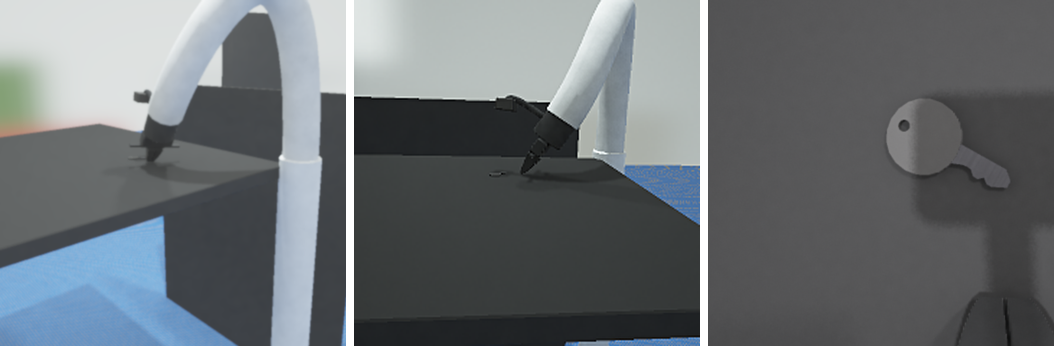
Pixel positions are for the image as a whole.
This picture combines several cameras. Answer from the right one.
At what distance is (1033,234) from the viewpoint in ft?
0.41

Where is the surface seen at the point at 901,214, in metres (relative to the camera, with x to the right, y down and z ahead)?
(0.007, 0.014, 0.140)

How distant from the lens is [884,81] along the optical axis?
0.468ft

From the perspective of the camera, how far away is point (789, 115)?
0.15 meters

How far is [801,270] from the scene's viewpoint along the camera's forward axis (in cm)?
15.2

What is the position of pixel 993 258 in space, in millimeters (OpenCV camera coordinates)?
(36, 28, 130)

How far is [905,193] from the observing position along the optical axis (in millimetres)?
140

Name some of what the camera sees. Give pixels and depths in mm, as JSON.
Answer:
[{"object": "key", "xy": [936, 143], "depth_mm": 133}]

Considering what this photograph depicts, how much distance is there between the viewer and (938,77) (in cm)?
13.6

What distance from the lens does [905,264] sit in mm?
140

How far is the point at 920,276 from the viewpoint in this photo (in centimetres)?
13.8
